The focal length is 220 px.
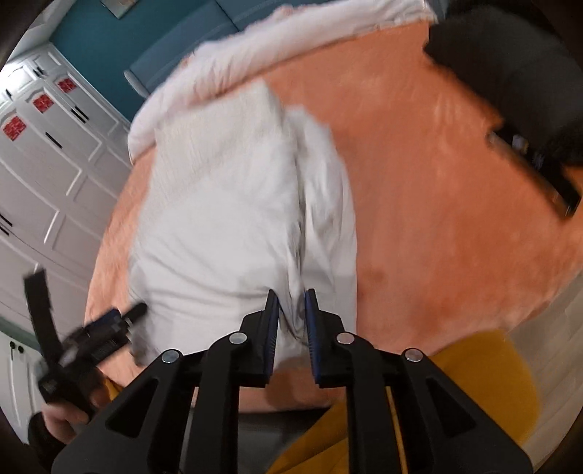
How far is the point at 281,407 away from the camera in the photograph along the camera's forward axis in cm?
17.6

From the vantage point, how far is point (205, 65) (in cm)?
69.6

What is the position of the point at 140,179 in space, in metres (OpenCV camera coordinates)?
(-0.634, -0.245, 0.783)

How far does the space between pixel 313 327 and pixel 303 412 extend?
0.479 ft

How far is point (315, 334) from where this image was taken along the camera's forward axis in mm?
85

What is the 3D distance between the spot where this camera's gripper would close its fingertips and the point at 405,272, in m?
0.124

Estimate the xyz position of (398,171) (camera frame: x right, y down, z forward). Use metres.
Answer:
(0.134, -0.080, 0.244)

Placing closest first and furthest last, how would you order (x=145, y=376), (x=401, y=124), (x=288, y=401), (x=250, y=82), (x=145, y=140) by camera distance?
(x=145, y=376) < (x=288, y=401) < (x=401, y=124) < (x=250, y=82) < (x=145, y=140)

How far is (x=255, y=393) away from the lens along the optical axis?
196mm

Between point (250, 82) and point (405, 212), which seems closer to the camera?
point (405, 212)

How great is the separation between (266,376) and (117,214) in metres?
0.996

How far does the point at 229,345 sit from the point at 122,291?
1.740 ft

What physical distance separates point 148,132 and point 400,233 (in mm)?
1209

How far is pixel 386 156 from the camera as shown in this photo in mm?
262

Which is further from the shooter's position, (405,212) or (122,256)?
(122,256)

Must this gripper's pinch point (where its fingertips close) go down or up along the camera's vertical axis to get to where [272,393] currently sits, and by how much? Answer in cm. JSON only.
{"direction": "down", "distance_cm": 12.3}

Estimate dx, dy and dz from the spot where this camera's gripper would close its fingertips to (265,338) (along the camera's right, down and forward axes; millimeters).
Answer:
(-11, 4, -47)

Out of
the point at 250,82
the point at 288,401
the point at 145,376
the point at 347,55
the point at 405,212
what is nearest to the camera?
the point at 145,376

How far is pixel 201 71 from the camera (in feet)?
2.325

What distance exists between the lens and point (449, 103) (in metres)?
0.251

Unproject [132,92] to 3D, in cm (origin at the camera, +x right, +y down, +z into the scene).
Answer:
(-144.5, -133.2, 135.9)

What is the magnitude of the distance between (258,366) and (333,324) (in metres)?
0.039

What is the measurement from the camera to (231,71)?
70.3cm

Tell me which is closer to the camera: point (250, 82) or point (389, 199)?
point (389, 199)

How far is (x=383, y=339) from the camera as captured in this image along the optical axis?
0.555ft

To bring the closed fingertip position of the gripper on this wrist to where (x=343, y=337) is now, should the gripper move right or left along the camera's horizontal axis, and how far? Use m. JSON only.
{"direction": "right", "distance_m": 0.019}

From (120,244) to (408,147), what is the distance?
77.4cm
